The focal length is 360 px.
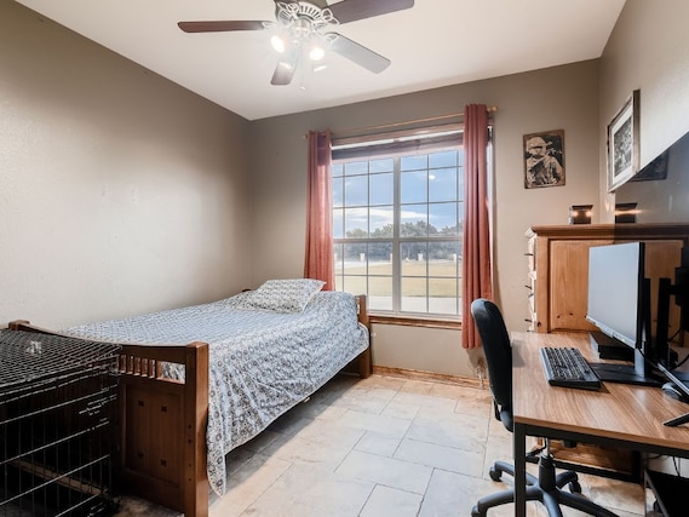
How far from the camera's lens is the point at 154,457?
166cm

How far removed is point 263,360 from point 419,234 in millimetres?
2025

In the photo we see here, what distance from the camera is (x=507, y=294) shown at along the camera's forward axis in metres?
3.01

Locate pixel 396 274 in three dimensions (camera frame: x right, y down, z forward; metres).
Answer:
(0.52, 0.16, 3.53)

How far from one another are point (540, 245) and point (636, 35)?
125cm

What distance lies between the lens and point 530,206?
292 cm

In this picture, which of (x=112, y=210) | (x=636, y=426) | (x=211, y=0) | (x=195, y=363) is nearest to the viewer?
(x=636, y=426)

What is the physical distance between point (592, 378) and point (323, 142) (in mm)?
3042

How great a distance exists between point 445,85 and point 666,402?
113 inches

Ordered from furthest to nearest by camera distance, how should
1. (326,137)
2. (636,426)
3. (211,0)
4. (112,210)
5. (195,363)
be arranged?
(326,137) > (112,210) > (211,0) > (195,363) > (636,426)

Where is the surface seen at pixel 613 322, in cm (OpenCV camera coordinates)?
(112, 27, 145)

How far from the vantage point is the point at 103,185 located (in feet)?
8.60

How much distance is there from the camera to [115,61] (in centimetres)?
270

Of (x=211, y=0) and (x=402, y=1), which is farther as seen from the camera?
(x=211, y=0)

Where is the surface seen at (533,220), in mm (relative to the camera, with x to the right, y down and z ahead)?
(1567, -311, 2911)

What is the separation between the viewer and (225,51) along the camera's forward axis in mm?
2641

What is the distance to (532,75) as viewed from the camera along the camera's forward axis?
2.90m

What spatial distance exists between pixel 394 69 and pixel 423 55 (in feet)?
0.95

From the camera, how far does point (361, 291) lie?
371 cm

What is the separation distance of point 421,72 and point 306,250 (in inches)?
75.6

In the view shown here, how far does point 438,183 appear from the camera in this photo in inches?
133

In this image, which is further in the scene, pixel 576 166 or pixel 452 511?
pixel 576 166

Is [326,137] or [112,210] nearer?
[112,210]
